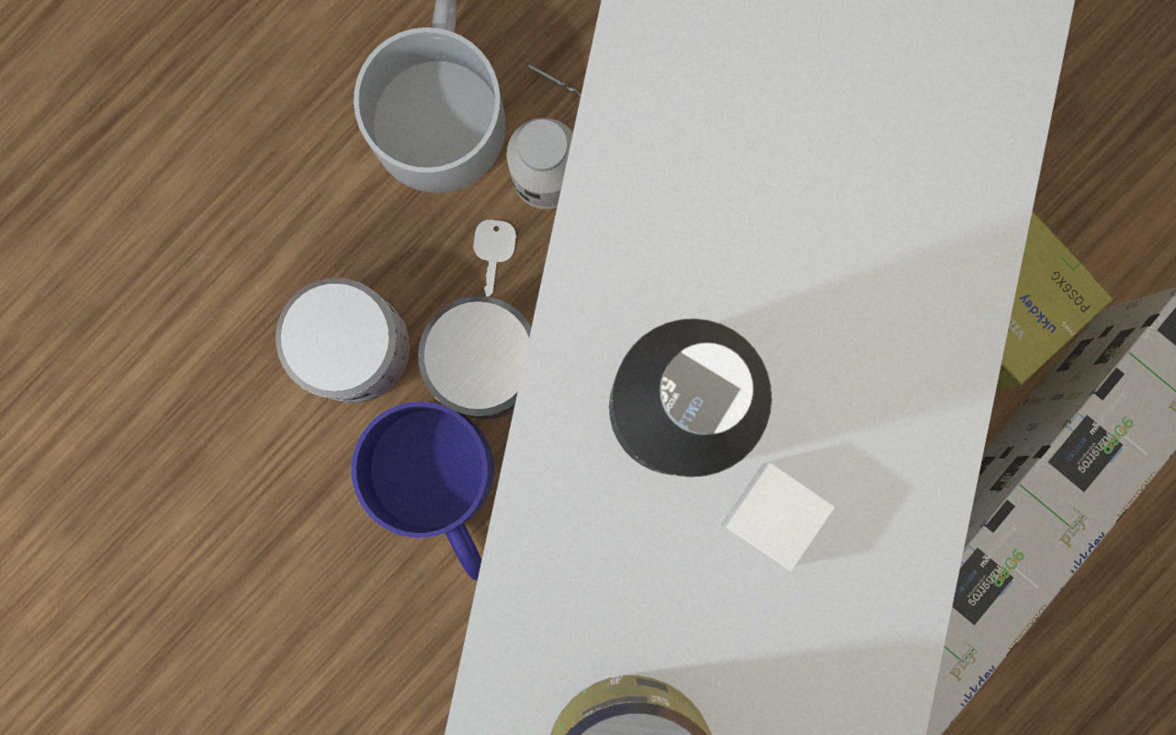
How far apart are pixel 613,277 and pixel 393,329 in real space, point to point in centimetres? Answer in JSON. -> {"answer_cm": 37}
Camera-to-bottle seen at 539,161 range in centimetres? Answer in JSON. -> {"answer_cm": 124}
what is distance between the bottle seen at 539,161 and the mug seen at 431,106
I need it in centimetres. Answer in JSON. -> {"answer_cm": 16}
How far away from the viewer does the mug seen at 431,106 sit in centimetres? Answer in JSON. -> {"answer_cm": 137}
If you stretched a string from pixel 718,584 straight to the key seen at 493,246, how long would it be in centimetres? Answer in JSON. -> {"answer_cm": 51}
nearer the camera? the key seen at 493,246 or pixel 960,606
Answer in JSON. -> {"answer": "pixel 960,606"}
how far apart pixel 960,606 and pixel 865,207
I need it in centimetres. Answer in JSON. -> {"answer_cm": 34}
